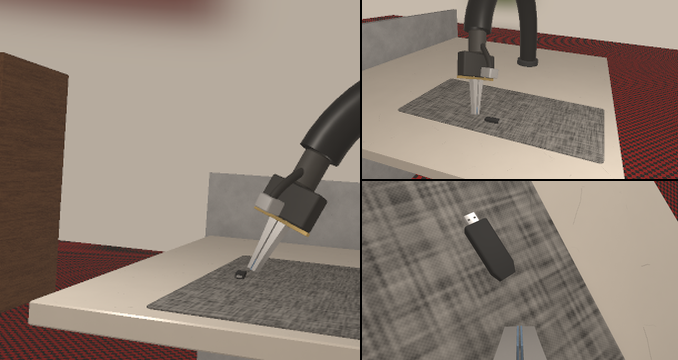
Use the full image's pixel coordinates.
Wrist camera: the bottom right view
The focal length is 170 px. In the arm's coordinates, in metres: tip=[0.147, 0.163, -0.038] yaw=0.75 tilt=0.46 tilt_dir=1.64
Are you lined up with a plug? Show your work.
Plug: at (488, 246)
Going straight down, the gripper lands at: (517, 335)
Gap right in the picture ≈ -0.018 m
Gap up in the picture ≈ 0.048 m
Picture right, in the arm's axes = (cos(yaw), sin(yaw)) = (cos(0.75), sin(0.75)) = (0.732, 0.682)
Picture up, in the arm's axes = (-sin(yaw), cos(yaw)) = (-0.682, 0.732)
Move = gap right · picture right + gap up · picture up = -0.018 · (0.732, 0.682) + 0.048 · (-0.682, 0.732) = (-0.046, 0.023) m
Goal = tip + move = (0.147, 0.163) + (-0.046, 0.023) = (0.101, 0.186) m
Length of the move = √((-0.046)² + 0.023²) = 0.051 m
Lined up (within 0.02 m)? 0.051 ≥ 0.02, so no
